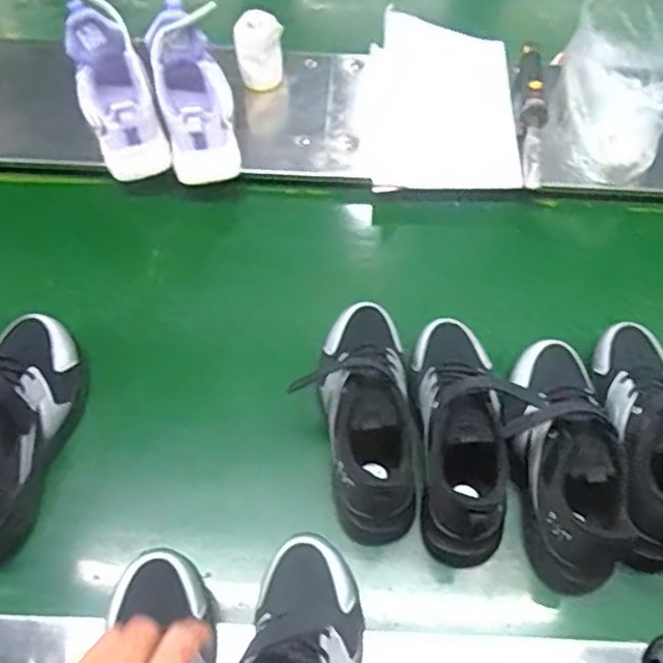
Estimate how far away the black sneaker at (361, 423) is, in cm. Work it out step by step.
Edges: (330, 328), (407, 531)
Physical span across the view ~ 22.4 cm
Span in the image = sqrt((407 - 330)**2 + (531 - 328)**2) = 217 px
Focal length ~ 670 px
Depth = focal length * physical span / span in the image = 670 * 22.4 / 217 = 69.2 cm
